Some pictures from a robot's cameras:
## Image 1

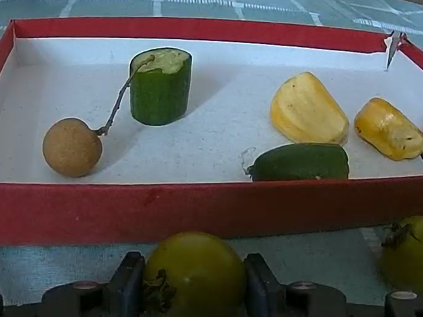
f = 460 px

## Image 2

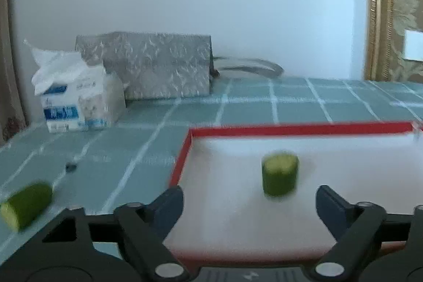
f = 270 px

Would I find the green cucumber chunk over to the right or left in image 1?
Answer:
Right.
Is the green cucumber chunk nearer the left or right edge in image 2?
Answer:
Right.
